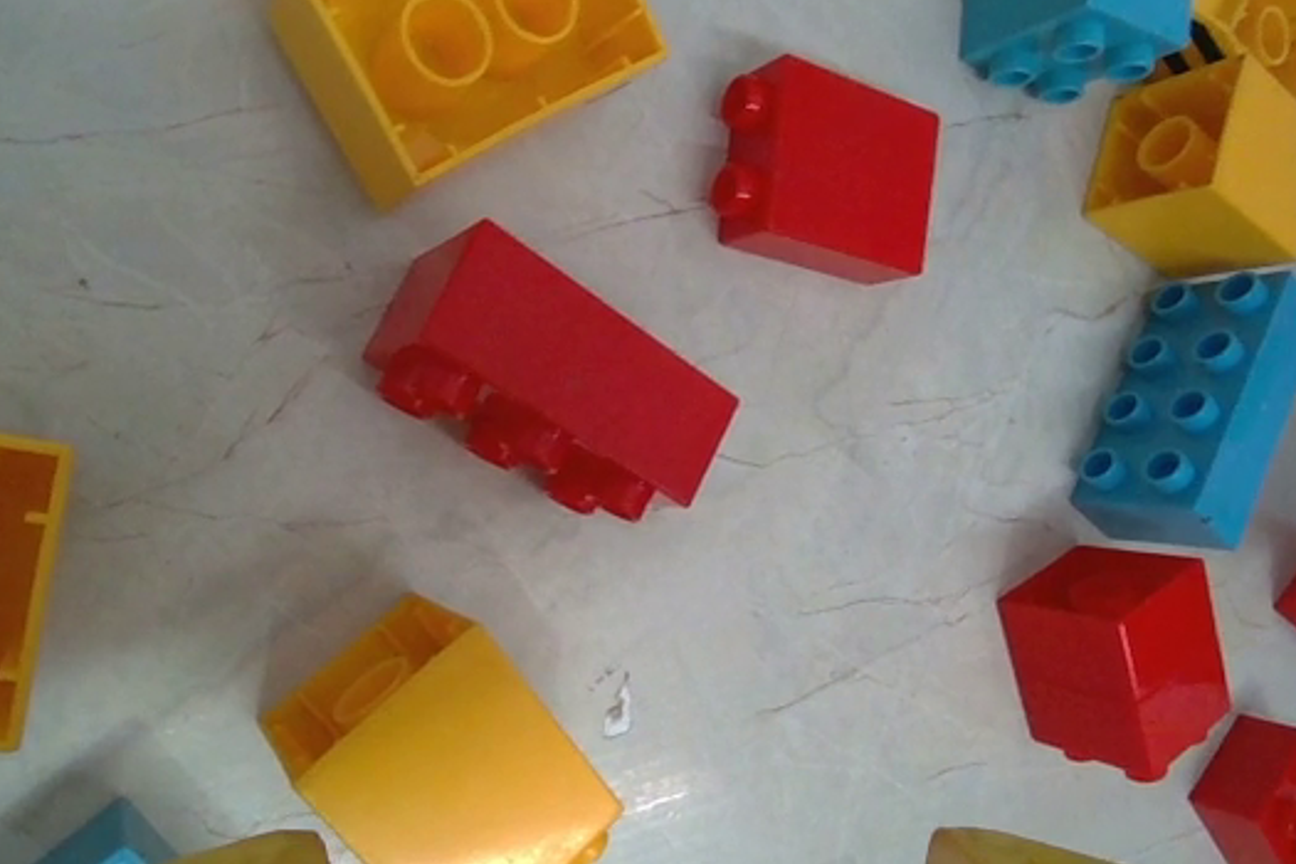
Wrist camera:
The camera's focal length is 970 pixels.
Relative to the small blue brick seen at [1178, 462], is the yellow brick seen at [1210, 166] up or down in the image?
up
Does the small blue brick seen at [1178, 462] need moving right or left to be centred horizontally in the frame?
left
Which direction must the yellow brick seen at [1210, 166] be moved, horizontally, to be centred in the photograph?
left
